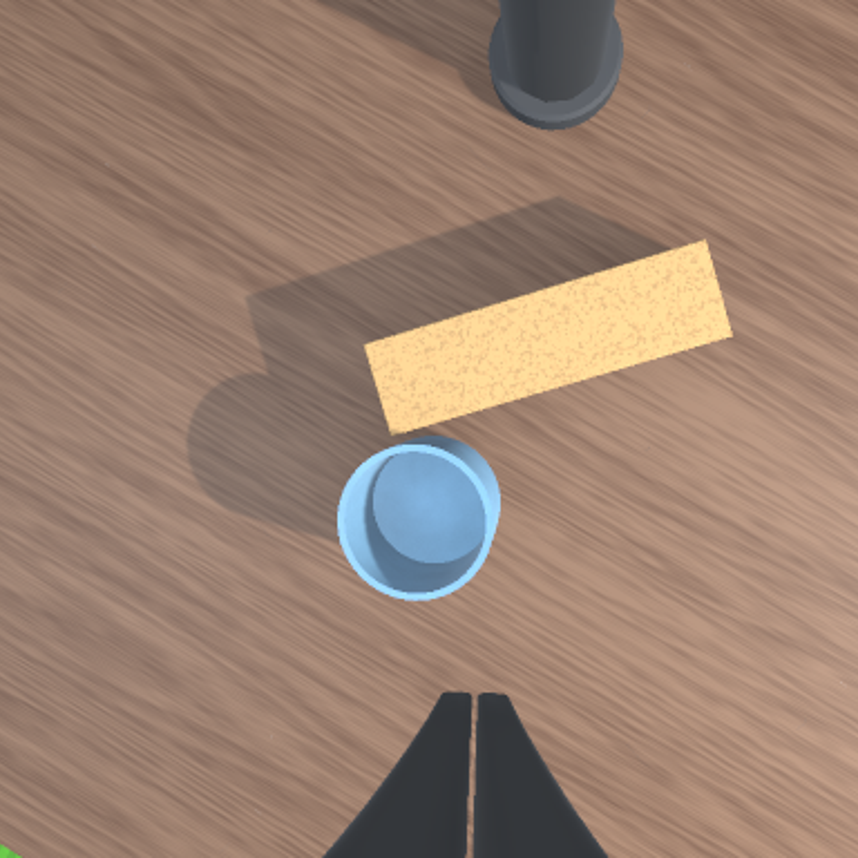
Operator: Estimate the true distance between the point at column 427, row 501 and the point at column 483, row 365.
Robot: 12 cm
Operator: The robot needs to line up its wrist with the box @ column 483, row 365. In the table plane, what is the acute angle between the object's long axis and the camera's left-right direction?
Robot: 17 deg
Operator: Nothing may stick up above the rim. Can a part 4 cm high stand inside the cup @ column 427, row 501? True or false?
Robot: true
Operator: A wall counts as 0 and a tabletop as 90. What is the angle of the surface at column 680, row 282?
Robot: 90 deg
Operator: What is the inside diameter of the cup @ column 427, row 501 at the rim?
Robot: 9 cm
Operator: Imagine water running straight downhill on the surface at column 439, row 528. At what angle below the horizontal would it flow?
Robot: 0 deg
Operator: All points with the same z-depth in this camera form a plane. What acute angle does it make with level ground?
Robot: 10 deg
